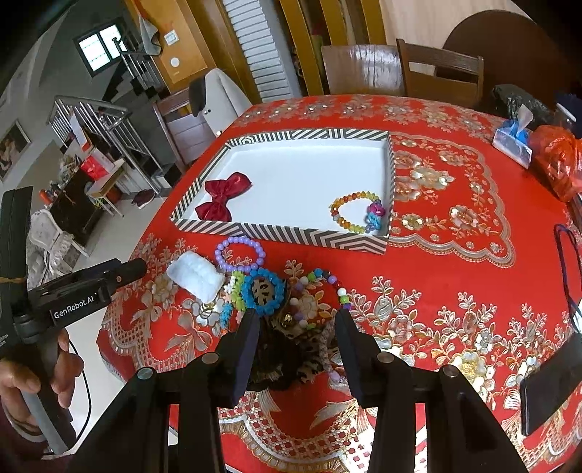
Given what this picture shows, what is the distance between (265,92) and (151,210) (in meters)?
1.616

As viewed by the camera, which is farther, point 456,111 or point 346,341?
point 456,111

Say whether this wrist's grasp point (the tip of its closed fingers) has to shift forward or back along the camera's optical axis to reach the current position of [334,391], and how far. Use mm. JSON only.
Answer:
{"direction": "forward", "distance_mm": 56}

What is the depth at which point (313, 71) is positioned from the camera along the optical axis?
819 millimetres

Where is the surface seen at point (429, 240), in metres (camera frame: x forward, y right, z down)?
(0.239, 0.167, -0.022)

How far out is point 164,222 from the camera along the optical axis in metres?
0.392

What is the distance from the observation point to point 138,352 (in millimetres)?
256

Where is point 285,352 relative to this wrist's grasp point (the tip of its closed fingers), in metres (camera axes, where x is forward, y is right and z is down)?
(0.066, -0.008, 0.050)

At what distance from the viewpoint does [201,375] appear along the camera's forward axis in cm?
6.7

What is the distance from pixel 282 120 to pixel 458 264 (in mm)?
514

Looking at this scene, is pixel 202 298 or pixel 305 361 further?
pixel 202 298

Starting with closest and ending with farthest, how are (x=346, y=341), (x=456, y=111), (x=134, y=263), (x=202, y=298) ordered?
1. (x=346, y=341)
2. (x=134, y=263)
3. (x=202, y=298)
4. (x=456, y=111)

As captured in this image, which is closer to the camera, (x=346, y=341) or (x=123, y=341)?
(x=346, y=341)

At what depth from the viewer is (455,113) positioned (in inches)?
15.17

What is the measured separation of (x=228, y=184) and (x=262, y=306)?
0.756 ft

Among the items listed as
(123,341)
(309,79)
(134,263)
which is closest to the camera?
(134,263)

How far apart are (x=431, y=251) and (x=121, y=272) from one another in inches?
12.63

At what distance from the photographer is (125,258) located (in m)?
1.619

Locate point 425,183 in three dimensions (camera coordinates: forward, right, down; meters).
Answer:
(0.285, 0.201, -0.114)

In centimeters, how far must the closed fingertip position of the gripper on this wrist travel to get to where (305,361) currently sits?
8.6

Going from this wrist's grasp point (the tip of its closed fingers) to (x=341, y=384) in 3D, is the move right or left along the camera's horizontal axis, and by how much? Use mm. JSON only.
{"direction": "right", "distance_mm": 45}

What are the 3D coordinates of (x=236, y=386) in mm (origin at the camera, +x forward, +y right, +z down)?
(71, -21, 47)

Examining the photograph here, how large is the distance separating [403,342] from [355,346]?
0.141m

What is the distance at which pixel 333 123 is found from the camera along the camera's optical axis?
0.431m

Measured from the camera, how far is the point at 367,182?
0.307 meters

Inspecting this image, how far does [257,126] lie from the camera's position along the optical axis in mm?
514

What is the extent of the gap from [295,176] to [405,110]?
0.367 meters
